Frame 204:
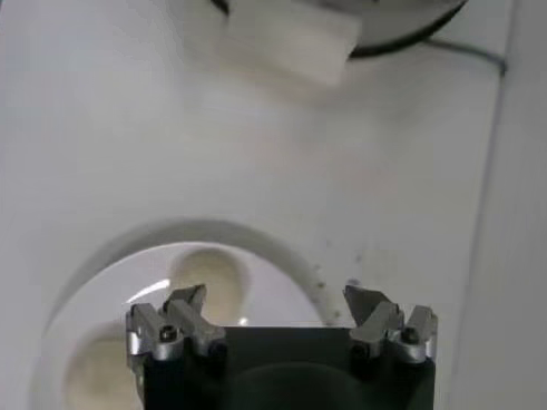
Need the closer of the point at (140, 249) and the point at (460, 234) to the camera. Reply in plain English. When the point at (140, 249) and the point at (460, 234) are compared by distance to the camera, the closer is the point at (140, 249).
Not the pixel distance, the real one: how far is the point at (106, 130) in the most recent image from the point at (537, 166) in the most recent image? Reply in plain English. A string stretched from the point at (106, 130) in the most recent image to the point at (537, 166) in the most recent image would measure 19.0in.
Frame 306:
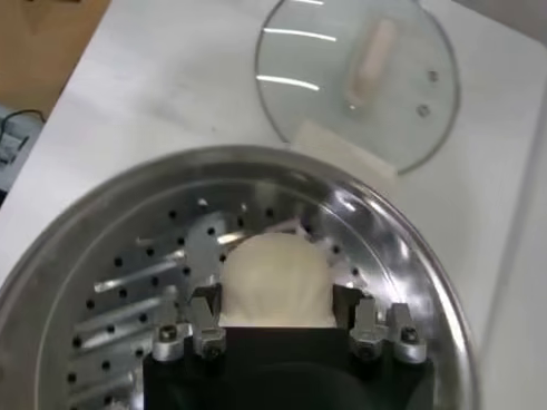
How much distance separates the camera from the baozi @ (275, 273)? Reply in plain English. The baozi @ (275, 273) has a depth from the camera of 8.8in.
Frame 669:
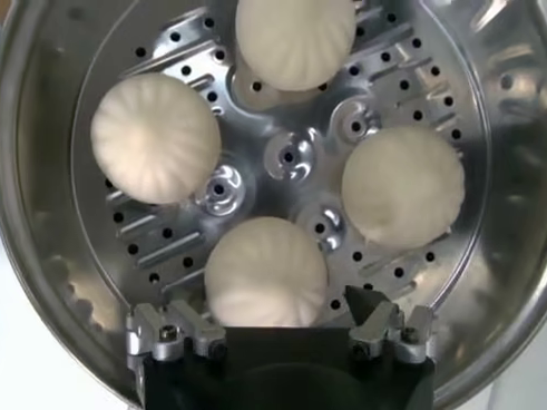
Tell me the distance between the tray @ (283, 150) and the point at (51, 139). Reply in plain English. As the crow flies, the tray @ (283, 150) to the point at (51, 139) is 5.6in.
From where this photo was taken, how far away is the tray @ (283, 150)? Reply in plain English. Along the camera's viewing axis, the tray @ (283, 150) is 9.7in out.
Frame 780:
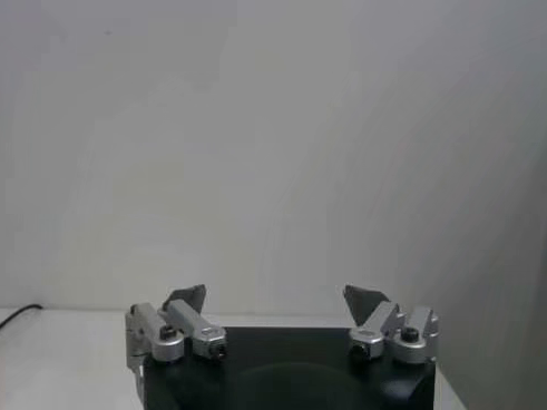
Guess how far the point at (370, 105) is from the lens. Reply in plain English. From the viewpoint of this photo, the point at (370, 105) is 21.9in away.
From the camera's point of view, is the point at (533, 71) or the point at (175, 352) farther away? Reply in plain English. Looking at the point at (175, 352) and the point at (533, 71), the one further back is the point at (533, 71).
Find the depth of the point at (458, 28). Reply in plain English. Measured from the camera, the point at (458, 28) is 21.0in away.
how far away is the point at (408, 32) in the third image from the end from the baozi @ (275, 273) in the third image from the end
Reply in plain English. As the crow flies, the baozi @ (275, 273) in the third image from the end to the point at (408, 32) in the third image from the end is 18.0in.
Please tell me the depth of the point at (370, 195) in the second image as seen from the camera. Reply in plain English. The camera depth at the point at (370, 195) in the second image is 10.3in.
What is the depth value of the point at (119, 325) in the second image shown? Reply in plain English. The camera sees the point at (119, 325) in the second image shown at a depth of 10.6in.
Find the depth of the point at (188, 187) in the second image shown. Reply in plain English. The point at (188, 187) in the second image shown appears at a camera distance of 11.2in.
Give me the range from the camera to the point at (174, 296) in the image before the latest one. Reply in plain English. The distance from the camera to the point at (174, 296) in the image before the latest one comes out to 9.5in.
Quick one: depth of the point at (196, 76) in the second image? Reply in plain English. The point at (196, 76) in the second image appears at a camera distance of 18.2in.
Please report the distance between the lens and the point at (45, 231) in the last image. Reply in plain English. The z-distance from the camera to the point at (45, 231) in the last image is 24.4in.
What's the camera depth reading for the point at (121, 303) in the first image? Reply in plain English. The picture puts the point at (121, 303) in the first image at a depth of 14.5in.
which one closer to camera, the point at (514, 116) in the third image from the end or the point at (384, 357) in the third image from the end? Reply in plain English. Between the point at (514, 116) in the third image from the end and the point at (384, 357) in the third image from the end, the one closer to the camera is the point at (384, 357) in the third image from the end.
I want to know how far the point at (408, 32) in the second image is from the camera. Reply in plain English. Judging by eye, the point at (408, 32) in the second image is 20.7in from the camera.
